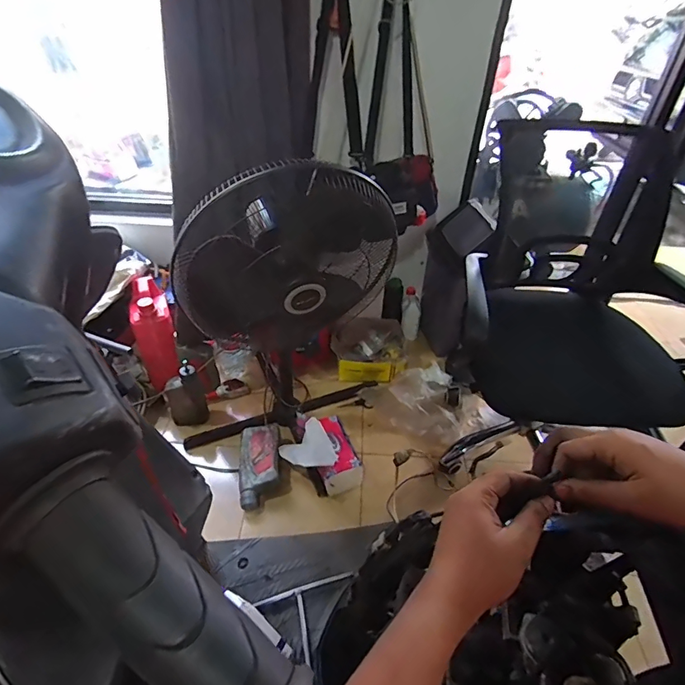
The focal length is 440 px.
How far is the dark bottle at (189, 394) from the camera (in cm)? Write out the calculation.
Opposite edges: (183, 362), (203, 424)
Physical size: about 18.8 cm
Apparent size = sqrt((203 - 183)^2 + (424 - 362)^2) = 65 px
Depth = focal length * physical size / apparent size = 440 * 18.8 / 65 = 127.3 cm
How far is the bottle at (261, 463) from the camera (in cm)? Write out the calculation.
Opposite edges: (259, 426), (259, 508)
Physical size: about 22.5 cm
Apparent size = 508 - 426 = 82 px
Depth = focal length * physical size / apparent size = 440 * 22.5 / 82 = 120.7 cm
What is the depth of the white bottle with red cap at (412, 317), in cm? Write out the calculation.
Opposite edges: (412, 286), (409, 341)
Physical size: about 19.8 cm
Apparent size = sqrt((412 - 409)^2 + (341 - 286)^2) = 55 px
Depth = focal length * physical size / apparent size = 440 * 19.8 / 55 = 158.4 cm
